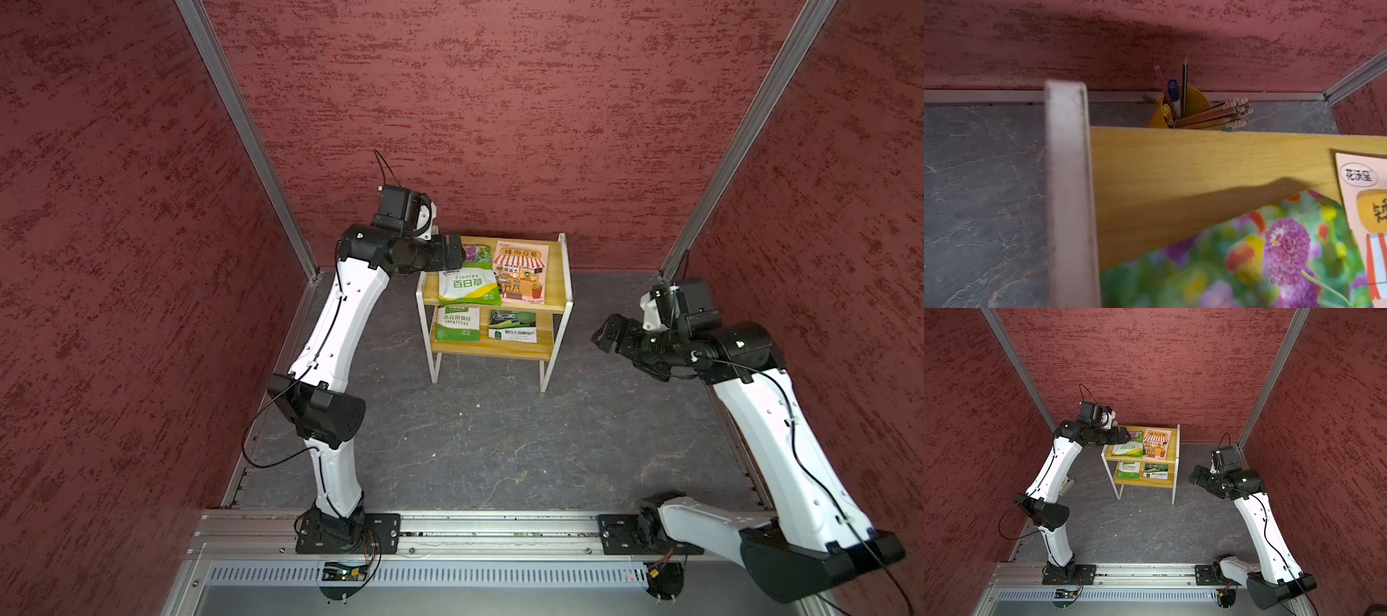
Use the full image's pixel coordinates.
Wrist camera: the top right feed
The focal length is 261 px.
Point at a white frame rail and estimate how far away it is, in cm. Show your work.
Location: (1069, 212)
Edge pixels: (1049, 249), (1097, 247)
Apparent span = sqrt((1097 - 1049)^2 + (249 - 247)^2) = 48 px
Actual span ≈ 1.2 cm
Depth = focal length * actual span / apparent span = 261 * 1.2 / 48 = 6.5 cm
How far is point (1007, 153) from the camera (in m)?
0.40
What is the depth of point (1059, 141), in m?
0.07
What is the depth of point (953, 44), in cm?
34.7
